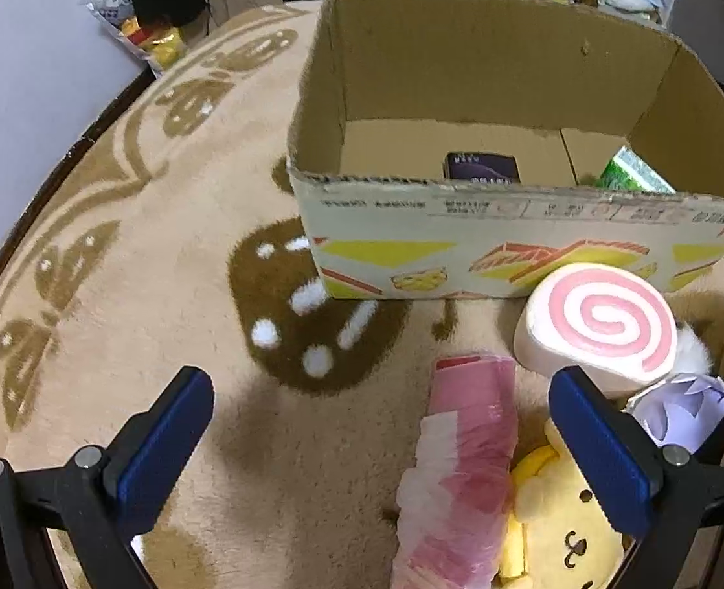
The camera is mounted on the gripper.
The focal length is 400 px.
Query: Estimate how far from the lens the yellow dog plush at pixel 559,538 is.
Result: 5.3 inches
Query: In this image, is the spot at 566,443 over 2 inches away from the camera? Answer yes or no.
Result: yes
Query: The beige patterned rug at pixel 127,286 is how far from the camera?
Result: 9.5 inches
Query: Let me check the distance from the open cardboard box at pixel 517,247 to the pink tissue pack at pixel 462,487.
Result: 4.2 inches
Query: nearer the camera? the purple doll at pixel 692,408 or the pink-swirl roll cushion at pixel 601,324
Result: the purple doll
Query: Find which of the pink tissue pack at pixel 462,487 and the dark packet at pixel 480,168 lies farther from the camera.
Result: the dark packet
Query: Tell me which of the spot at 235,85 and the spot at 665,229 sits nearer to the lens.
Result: the spot at 665,229
